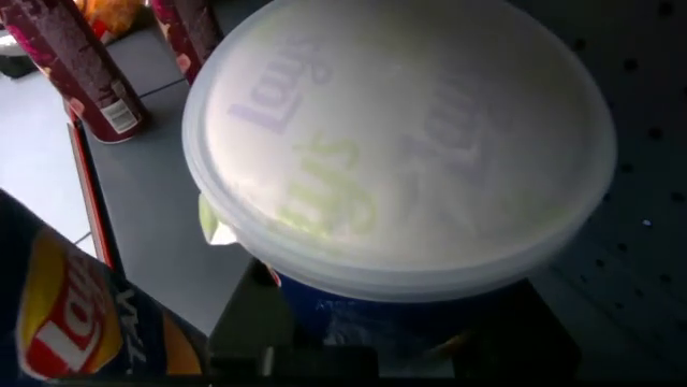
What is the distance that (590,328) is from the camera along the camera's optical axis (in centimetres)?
24.9

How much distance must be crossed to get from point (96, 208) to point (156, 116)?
139 mm

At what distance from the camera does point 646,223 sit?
0.667ft

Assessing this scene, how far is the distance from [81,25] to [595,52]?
414 mm

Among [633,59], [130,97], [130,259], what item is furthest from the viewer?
[130,97]

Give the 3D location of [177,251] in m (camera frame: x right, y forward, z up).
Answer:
(-0.147, 0.317, -0.052)

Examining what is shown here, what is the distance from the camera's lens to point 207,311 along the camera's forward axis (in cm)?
28.0

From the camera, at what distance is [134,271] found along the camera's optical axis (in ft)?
1.008

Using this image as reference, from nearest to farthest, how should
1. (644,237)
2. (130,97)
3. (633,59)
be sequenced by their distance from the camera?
1. (633,59)
2. (644,237)
3. (130,97)

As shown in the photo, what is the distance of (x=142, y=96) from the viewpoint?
477 millimetres

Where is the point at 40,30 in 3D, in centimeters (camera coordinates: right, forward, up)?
(-26.8, 31.5, 14.4)

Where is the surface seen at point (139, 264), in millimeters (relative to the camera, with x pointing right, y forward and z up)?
(-178, 311, -63)

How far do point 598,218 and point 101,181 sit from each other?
17.74 inches

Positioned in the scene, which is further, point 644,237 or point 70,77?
point 70,77

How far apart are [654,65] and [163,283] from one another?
0.351 meters

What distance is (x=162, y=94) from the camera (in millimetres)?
471

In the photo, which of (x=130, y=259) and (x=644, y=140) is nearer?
(x=644, y=140)

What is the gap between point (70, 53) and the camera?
1.099 feet

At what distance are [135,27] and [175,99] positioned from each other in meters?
0.246

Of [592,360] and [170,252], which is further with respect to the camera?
[170,252]

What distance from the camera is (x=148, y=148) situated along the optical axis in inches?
15.99

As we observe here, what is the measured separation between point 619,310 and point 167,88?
53.5 cm

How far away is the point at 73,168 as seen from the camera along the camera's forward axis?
408mm
